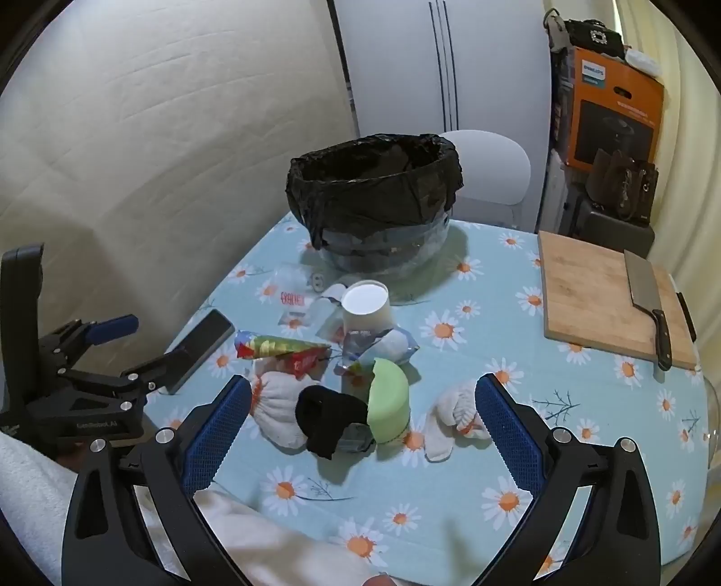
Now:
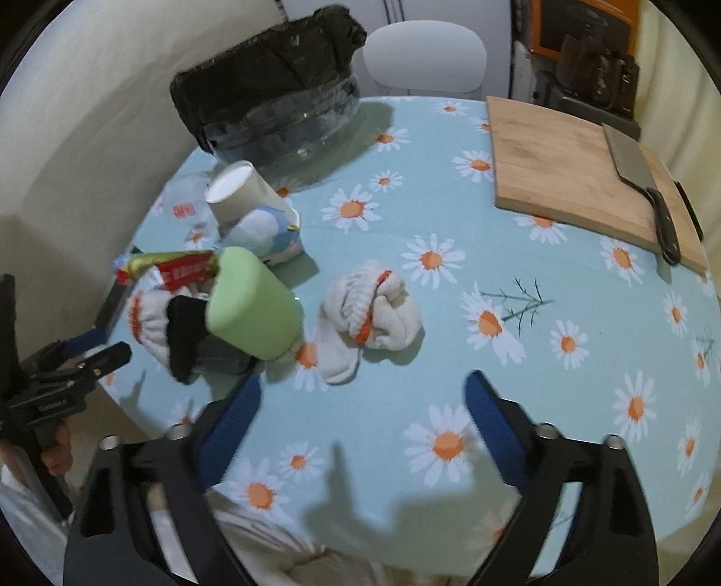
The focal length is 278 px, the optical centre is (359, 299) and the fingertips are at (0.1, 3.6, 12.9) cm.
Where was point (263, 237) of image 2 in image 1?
[397, 352]
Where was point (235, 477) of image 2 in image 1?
[338, 533]
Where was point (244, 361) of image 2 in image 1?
[366, 443]
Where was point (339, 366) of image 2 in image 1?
[441, 449]
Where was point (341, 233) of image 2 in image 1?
[437, 350]
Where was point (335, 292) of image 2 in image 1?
[450, 399]
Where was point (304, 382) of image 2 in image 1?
[410, 460]
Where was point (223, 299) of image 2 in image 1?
[379, 401]
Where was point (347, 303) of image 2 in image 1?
[459, 408]
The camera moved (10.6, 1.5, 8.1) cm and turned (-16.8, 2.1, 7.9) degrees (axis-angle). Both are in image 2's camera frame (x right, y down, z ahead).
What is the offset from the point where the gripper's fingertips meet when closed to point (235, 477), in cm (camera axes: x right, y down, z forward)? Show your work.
Match in image 1: (338, 533)
Lens distortion: too large to triangulate
Estimated depth ≈ 19.0 cm
Right of the camera ≈ -10.9 cm
Down from the camera ≈ 15.7 cm
From the fingertips = (right, down, depth) - fingertips = (-10.9, 15.7, 19.0) - (0.1, 3.6, 12.9) = (-11.0, 12.1, 6.1) cm
If I closed now, would that point be between the fingertips? no
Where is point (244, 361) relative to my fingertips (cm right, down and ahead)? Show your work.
Match in image 1: (366, 443)
Lens distortion: too large to triangulate
Estimated depth ≈ 21.1 cm
Right of the camera ≈ -9.5 cm
Down from the camera ≈ 5.1 cm
From the fingertips = (right, down, depth) - fingertips = (-9.5, 5.1, 21.1) - (0.1, 3.6, 12.9) = (-9.6, 1.5, 8.2) cm
If I closed now, would that point be between the fingertips? no
